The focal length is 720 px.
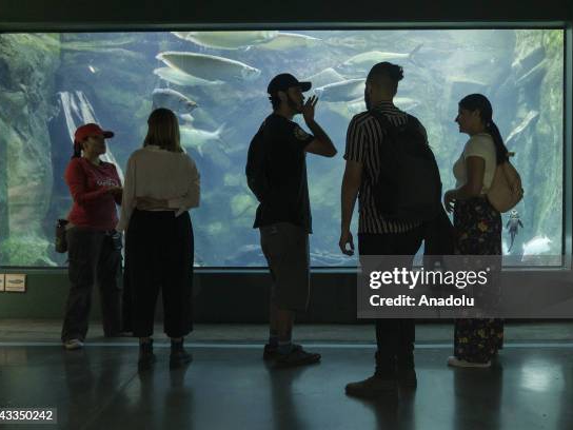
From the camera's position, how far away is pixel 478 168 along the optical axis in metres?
4.44

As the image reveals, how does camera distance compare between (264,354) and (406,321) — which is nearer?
(406,321)

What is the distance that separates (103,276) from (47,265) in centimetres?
112

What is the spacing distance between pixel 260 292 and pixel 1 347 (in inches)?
82.5

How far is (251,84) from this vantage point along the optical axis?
261 inches

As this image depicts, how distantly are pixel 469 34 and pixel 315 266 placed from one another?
8.07 feet

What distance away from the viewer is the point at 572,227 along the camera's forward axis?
608 cm

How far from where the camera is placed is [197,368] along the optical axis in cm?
472

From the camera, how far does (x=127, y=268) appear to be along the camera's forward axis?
4667mm

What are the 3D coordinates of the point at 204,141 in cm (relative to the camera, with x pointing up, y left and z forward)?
(67, 75, 663)

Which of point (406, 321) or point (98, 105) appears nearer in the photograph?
point (406, 321)

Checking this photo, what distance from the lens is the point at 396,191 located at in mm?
3844

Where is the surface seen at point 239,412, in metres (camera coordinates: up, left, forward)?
(-1.04, 0.25, 3.80)

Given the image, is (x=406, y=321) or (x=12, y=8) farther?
(x=12, y=8)

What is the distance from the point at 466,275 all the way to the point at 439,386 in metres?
0.75

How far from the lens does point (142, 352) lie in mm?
4740

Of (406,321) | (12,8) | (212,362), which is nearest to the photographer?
(406,321)

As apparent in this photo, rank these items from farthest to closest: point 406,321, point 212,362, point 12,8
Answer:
point 12,8 > point 212,362 > point 406,321

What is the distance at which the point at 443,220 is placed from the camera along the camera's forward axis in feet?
13.5

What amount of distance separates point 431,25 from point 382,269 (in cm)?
279

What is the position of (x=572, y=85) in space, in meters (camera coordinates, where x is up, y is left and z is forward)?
(1.09, -2.41, 6.05)

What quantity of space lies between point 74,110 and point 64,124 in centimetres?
16

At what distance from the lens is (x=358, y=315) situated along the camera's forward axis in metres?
6.14
